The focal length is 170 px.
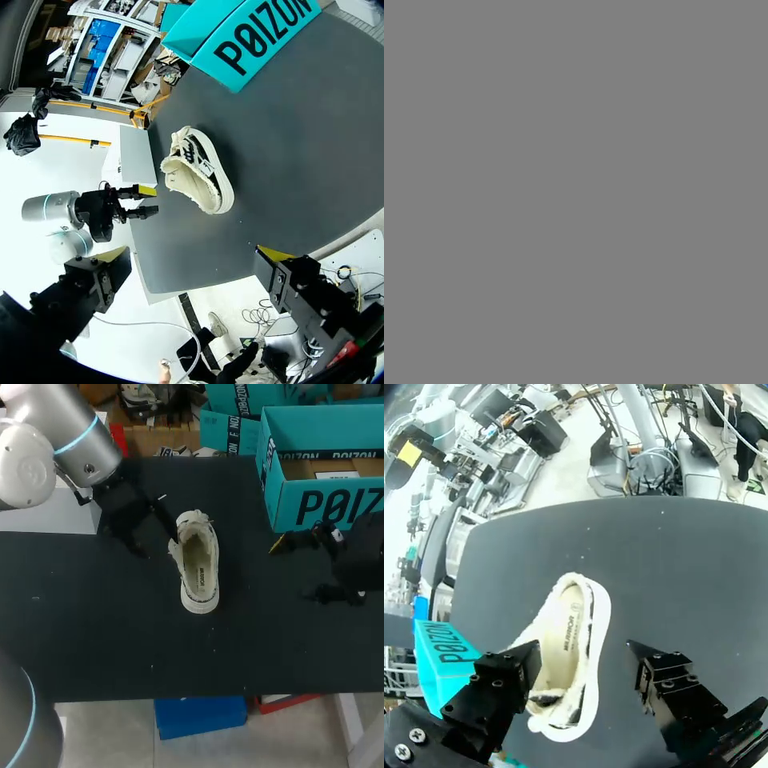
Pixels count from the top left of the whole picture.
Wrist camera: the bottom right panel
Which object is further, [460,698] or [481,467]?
[481,467]

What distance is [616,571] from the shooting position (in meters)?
0.242

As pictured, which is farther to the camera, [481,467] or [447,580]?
[481,467]

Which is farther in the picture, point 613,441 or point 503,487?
point 503,487

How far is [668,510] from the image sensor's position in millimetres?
220

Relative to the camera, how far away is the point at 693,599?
7.02 inches

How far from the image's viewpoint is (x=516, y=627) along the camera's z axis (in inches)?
12.57

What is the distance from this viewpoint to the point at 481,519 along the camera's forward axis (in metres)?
1.173

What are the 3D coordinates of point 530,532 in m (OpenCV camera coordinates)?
(-0.101, -0.096, 0.365)

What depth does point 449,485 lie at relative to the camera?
7.756 ft

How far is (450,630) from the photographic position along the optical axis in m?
0.449

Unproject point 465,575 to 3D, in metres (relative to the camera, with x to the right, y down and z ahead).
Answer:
(-0.380, -0.006, 0.508)

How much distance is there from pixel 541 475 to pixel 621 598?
1.986 metres

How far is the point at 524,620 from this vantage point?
313mm

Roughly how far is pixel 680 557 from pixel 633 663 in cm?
16.8

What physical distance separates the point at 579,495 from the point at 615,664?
4.496 feet

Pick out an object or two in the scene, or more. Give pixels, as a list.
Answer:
- sneaker (568, 645)

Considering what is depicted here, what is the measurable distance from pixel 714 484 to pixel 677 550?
2.723 feet
